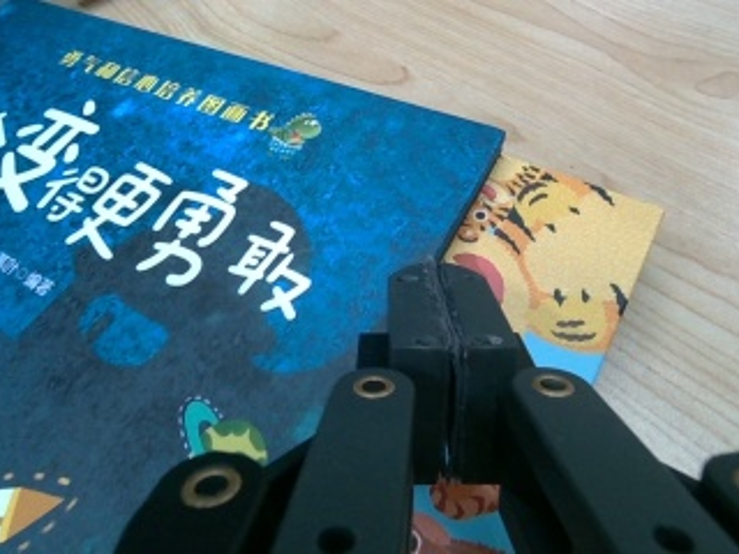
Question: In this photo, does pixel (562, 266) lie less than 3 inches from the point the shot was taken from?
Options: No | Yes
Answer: No

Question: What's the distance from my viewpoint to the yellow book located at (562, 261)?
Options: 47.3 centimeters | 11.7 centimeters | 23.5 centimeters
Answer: 11.7 centimeters

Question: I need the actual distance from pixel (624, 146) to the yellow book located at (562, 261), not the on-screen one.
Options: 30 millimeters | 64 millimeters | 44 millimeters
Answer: 64 millimeters

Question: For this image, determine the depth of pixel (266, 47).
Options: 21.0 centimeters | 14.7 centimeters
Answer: 21.0 centimeters

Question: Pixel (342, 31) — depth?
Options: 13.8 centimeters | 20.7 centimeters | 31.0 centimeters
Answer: 20.7 centimeters

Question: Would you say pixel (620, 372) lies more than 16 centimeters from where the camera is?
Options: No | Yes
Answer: No

